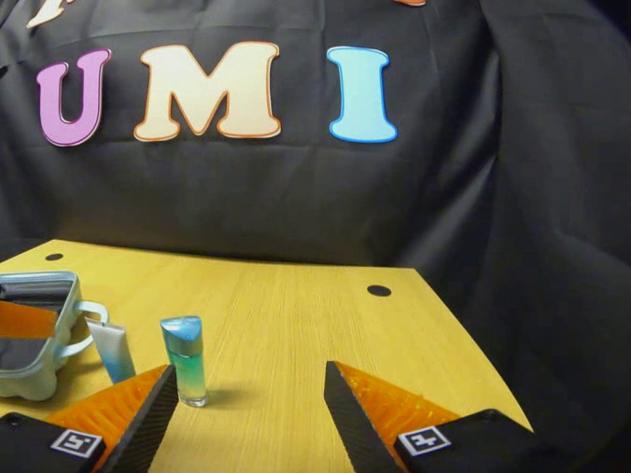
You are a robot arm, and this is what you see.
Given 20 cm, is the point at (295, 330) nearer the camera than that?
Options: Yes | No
No
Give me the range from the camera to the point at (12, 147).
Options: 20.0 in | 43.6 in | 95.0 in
20.0 in
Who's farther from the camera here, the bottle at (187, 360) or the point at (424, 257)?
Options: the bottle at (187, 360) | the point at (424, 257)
the point at (424, 257)
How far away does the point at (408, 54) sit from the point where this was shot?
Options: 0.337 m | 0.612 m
0.612 m
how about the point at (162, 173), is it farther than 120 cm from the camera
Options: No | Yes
No
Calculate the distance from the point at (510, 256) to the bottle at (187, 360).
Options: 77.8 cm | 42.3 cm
77.8 cm
